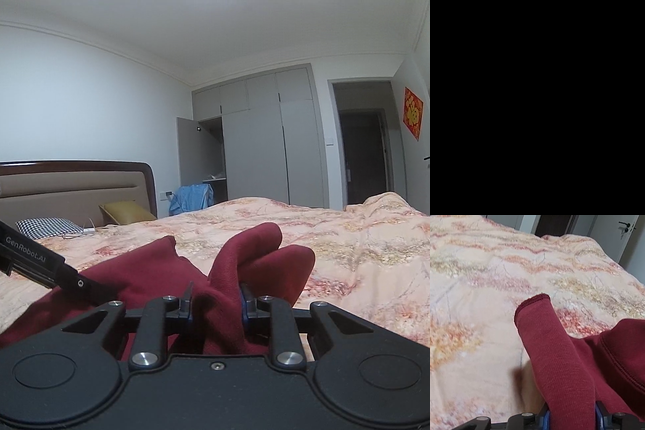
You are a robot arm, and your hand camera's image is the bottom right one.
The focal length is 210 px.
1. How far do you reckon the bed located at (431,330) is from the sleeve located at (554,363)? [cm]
23.1 cm
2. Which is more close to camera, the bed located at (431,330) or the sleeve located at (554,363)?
the sleeve
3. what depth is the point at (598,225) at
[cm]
264.9 cm
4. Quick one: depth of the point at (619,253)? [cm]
216.7 cm
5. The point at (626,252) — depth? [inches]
101.3 in
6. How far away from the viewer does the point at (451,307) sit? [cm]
36.2 cm
